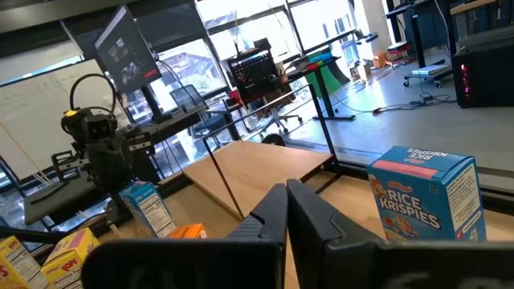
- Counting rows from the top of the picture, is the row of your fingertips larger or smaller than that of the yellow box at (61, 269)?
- The row number is smaller for the fingertips.
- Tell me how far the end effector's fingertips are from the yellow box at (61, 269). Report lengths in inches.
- The yellow box at (61, 269) is 14.1 inches away.
